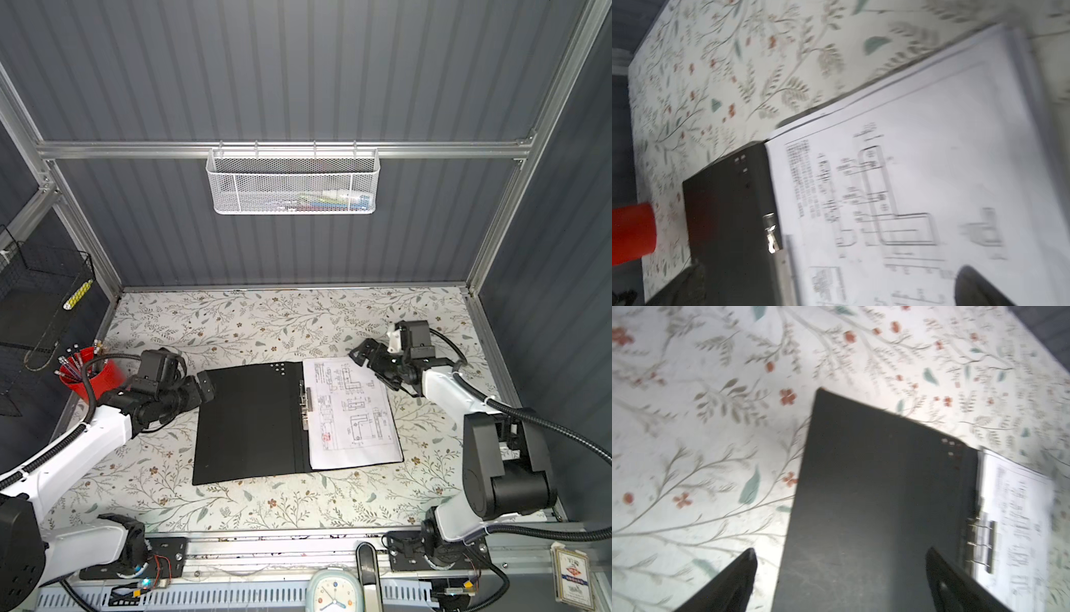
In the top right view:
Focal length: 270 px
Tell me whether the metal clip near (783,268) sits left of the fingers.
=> yes
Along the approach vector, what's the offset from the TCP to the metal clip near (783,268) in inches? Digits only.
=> 4.5
